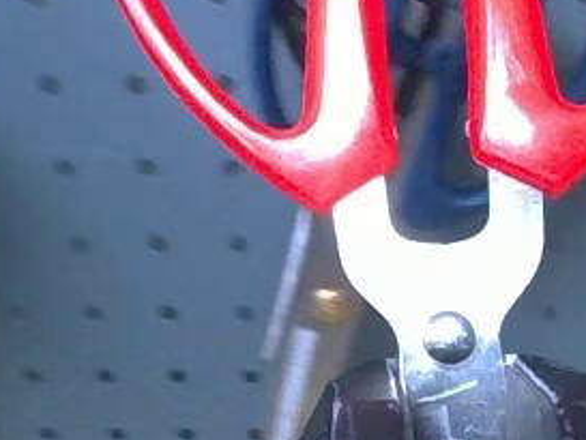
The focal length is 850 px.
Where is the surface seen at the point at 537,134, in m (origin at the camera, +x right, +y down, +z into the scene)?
(0.028, -0.010, 0.096)

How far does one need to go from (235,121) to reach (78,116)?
157mm

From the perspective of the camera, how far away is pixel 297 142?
10.3 cm

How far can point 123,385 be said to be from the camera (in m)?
0.294

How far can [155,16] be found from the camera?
113 millimetres

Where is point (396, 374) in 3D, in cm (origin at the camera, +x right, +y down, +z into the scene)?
(1.2, 1.8, 9.6)

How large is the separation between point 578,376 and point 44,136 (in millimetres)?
202

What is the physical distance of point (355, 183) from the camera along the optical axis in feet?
0.328

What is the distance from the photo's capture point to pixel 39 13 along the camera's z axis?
24.2cm

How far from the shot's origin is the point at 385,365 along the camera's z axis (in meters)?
0.098

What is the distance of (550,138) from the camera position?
0.096 metres

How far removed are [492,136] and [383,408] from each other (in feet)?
0.113

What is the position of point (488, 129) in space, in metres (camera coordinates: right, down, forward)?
(0.023, -0.010, 0.097)

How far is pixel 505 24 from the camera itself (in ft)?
0.323

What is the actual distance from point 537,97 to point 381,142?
0.019m

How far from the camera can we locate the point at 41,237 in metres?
0.272
